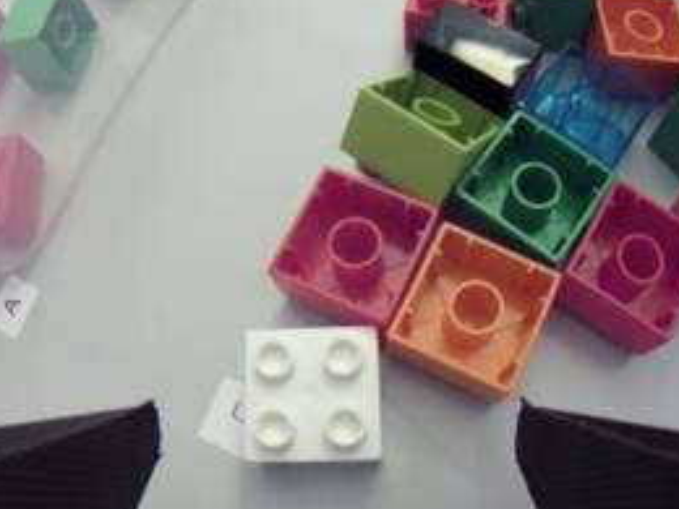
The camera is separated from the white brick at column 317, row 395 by 133 mm.
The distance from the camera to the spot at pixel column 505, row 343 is 135 mm.
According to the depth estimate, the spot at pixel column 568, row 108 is 157 mm from the camera.
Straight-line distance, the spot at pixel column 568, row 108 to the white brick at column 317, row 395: 105 mm.
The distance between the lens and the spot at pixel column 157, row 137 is 185 mm.
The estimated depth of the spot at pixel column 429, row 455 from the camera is 143 mm.
